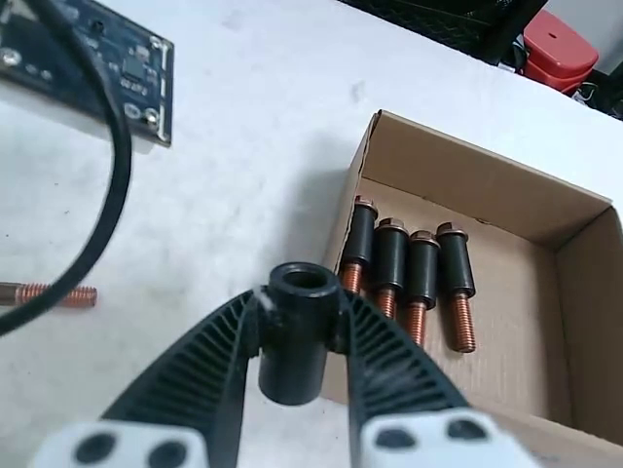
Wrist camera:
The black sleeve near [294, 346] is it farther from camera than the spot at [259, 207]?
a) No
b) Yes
a)
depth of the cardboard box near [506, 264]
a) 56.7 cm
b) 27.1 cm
b)
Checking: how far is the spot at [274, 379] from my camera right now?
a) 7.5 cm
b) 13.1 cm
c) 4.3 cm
b)
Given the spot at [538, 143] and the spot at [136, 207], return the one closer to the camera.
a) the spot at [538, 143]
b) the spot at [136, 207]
b)
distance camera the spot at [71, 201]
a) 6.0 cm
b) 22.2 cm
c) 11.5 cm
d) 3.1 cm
b)
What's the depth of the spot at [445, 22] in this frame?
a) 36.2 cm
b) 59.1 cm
b)
